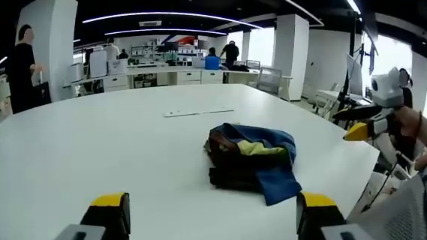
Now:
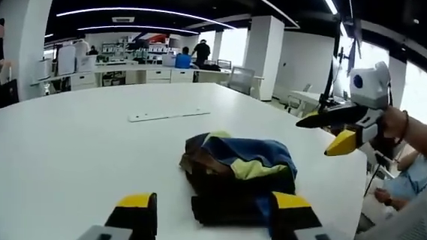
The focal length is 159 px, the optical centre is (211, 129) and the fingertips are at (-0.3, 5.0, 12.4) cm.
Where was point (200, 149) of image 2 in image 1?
[215, 131]
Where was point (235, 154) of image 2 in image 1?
[242, 137]
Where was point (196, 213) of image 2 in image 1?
[212, 178]
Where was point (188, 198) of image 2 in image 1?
[207, 169]
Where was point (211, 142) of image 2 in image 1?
[224, 126]
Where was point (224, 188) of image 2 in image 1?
[233, 161]
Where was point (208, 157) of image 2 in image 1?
[221, 136]
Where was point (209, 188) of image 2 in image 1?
[222, 160]
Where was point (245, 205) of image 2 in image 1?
[248, 175]
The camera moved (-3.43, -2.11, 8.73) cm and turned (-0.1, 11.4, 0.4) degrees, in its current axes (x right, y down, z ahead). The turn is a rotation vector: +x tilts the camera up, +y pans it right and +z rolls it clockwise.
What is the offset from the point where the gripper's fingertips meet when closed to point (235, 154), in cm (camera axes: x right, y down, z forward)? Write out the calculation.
Match in image 1: (242, 137)
Lens distortion: small
With the camera's turn undone = (242, 137) rotated by (0.1, -11.4, -0.4) degrees = (210, 136)
Shift in x = 210 - 235 = -25 px
Pixels from centre = 210 - 211 = -1 px
Depth = (focal length · move right - pixels from centre · move ahead) / shift = (159 · (-3.43) - (-1) · 8.73) / (-25) = (-545.37 - (-8.73)) / (-25) = -536.64 / (-25) = 21.5 cm
Right of the camera ≈ 3.3 cm
Down from the camera ≈ 3.5 cm
Offset = (right, down, depth) - fingertips = (3.3, 3.5, 21.5) - (-0.3, 5.0, 12.4) = (3.6, -1.5, 9.1) cm
Is that point where the fingertips would close? no
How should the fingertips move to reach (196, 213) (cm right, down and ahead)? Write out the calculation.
Match in image 1: (212, 178)
Lens distortion: too large to triangulate
Depth ≈ 19.0 cm
Right of the camera ≈ -1.9 cm
Down from the camera ≈ 11.2 cm
Offset = (right, down, depth) - fingertips = (-1.9, 11.2, 19.0) - (-0.3, 5.0, 12.4) = (-1.6, 6.2, 6.6) cm
Is that point where the fingertips would close? no
